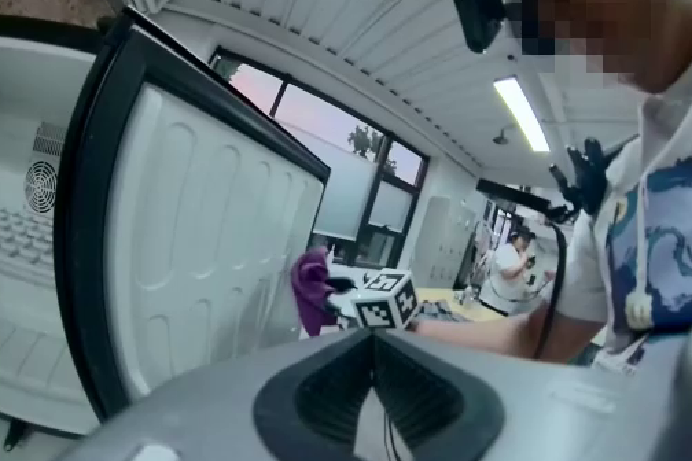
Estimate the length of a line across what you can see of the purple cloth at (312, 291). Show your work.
Actual size ≈ 6.6 cm
Edge pixels: (295, 295), (333, 288)
Size in the image = √((333 - 295)² + (295 - 288)²) = 39 px
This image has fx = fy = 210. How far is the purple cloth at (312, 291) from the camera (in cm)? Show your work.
Depth = focal length × actual size / size in the image = 210 × 6.6 / 39 = 35.5 cm
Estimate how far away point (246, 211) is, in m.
0.225
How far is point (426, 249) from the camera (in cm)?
286.7
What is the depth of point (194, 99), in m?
0.112
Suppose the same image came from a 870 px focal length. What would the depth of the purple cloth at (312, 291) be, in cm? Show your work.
Depth = focal length × actual size / size in the image = 870 × 6.6 / 39 = 147.2 cm
